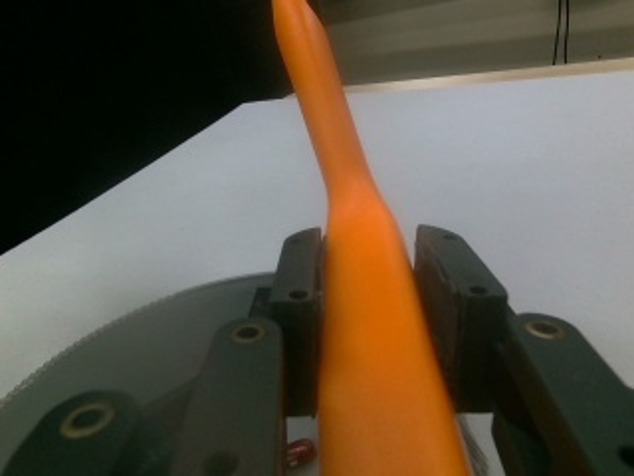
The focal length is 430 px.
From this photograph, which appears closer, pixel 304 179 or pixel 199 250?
pixel 199 250

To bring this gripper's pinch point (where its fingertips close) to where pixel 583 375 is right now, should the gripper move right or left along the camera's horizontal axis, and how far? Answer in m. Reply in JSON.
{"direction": "right", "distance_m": 0.024}

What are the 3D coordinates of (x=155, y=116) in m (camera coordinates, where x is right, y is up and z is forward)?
(-0.376, 0.285, 1.015)

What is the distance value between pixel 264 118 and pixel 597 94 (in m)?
0.314

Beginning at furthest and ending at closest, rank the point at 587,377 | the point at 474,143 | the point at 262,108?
the point at 262,108 → the point at 474,143 → the point at 587,377

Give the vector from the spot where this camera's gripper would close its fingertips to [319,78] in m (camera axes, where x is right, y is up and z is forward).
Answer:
(-0.011, 0.067, 0.052)

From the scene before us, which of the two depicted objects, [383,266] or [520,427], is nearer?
[520,427]

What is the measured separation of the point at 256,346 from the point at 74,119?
3.198ft

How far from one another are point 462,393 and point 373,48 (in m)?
1.574

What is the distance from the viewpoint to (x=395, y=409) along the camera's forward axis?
0.219 ft

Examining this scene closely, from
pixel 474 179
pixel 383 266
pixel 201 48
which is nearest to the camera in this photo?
pixel 383 266

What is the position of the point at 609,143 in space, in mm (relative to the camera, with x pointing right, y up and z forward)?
(171, 55, 245)

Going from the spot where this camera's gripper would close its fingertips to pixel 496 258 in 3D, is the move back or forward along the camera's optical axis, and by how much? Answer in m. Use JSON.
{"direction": "forward", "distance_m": 0.081}

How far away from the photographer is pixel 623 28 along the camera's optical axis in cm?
113.1

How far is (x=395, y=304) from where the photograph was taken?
0.084 meters

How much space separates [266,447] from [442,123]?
32.5cm

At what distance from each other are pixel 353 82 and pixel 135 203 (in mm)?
1372

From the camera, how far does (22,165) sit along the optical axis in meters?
0.816

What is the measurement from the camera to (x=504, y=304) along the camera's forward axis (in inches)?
2.89

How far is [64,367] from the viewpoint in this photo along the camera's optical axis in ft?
0.564

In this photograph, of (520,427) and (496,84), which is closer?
(520,427)

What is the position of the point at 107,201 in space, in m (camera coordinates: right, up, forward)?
(-0.189, 0.033, 0.395)

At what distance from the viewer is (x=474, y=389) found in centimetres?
7.7

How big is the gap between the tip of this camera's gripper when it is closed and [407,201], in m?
0.151

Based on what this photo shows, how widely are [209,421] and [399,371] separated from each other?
0.108 ft

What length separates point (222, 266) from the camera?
25.2 centimetres

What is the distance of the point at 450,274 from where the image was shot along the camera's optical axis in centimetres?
8.1
